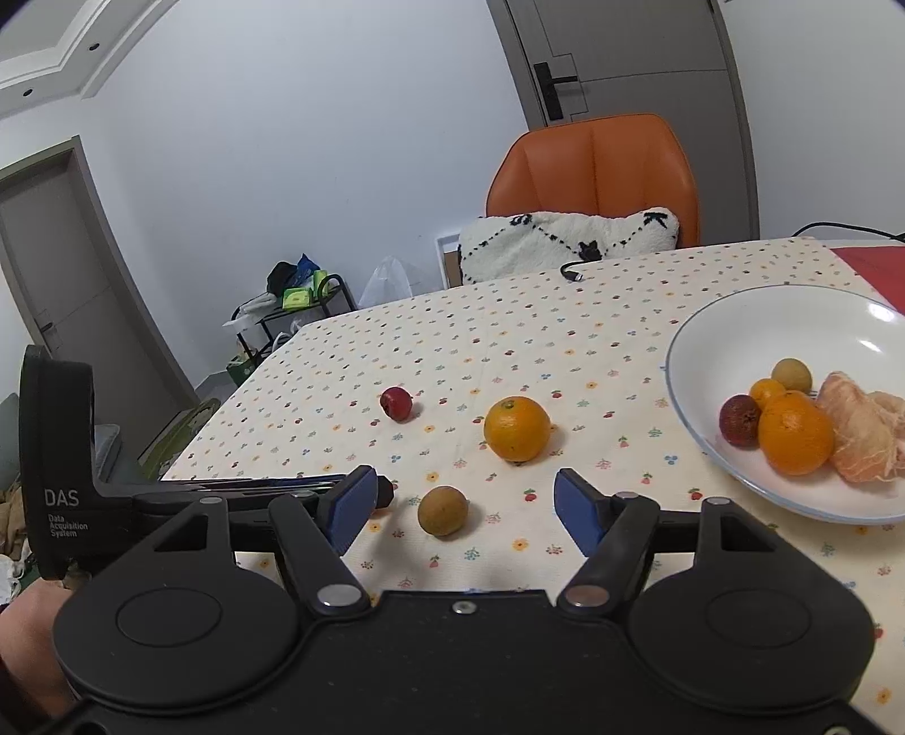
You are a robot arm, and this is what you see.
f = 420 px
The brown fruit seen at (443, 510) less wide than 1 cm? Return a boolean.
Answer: false
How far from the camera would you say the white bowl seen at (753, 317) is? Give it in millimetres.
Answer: 247 mm
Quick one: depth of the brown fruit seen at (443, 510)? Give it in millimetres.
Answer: 211 mm
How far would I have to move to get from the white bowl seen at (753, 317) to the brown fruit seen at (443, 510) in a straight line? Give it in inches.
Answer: 9.7 in
